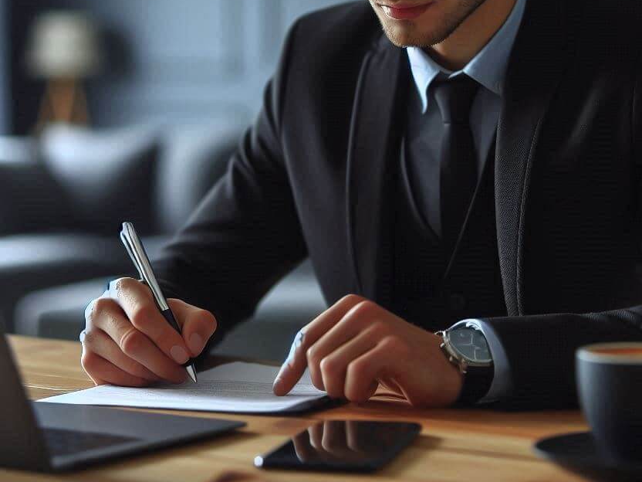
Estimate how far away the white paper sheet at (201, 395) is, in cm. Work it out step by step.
Opposite edges: (43, 399), (329, 399)
True size parallel to the image plane ≈ 27.0 cm
Size in pixels = 329 − 43 = 286 px
Focal length ≈ 1110 px
Depth = focal length × true size ÷ size in pixels = 1110 × 27.0 ÷ 286 = 104.8 cm
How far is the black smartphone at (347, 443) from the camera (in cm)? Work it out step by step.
Opposite edges: (254, 462), (421, 427)
True size parallel to the image plane ≈ 12.8 cm
Size in pixels = √((421 − 254)² + (462 − 427)²) = 171 px
Depth = focal length × true size ÷ size in pixels = 1110 × 12.8 ÷ 171 = 83.1 cm
